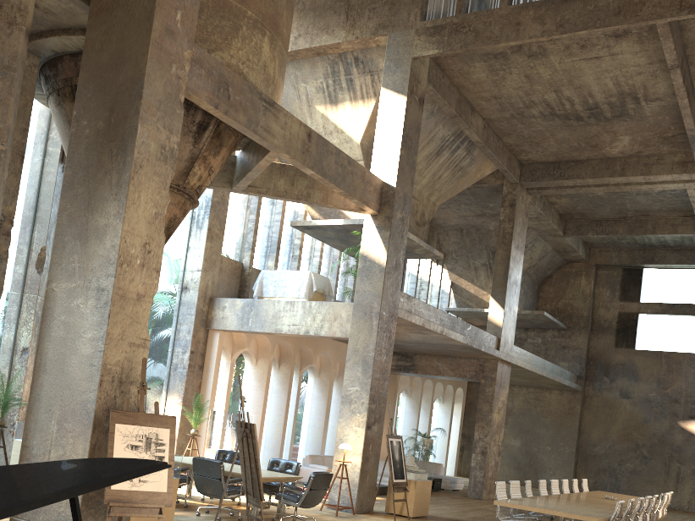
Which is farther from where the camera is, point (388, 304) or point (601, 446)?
point (601, 446)

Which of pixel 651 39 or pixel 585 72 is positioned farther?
pixel 585 72

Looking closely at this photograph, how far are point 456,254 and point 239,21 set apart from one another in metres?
17.2

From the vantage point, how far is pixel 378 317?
14.0m

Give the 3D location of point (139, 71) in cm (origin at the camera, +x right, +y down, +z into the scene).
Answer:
(-223, -200, 834)

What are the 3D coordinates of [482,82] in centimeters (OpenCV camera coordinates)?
(293, -383, 1694)

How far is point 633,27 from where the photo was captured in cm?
1413

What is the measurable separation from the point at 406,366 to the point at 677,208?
9.70 metres

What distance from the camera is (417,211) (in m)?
19.6

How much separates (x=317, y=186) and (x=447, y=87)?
4383mm

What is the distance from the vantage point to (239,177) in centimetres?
1378

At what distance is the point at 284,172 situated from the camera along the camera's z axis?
47.3ft

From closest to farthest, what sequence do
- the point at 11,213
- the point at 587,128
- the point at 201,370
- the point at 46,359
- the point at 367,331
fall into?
1. the point at 46,359
2. the point at 11,213
3. the point at 367,331
4. the point at 201,370
5. the point at 587,128

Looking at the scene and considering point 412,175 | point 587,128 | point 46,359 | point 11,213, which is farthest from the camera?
point 587,128

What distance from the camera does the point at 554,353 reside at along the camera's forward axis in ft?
93.9

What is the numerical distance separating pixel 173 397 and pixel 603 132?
11944mm

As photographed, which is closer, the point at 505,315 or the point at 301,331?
the point at 301,331

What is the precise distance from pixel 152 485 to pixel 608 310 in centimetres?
2414

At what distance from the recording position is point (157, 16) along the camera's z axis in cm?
845

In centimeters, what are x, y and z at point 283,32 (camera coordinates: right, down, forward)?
(-100, -351, 1223)

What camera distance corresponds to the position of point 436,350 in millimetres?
19960

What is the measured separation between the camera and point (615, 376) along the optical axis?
27.5 metres

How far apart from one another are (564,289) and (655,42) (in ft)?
51.4
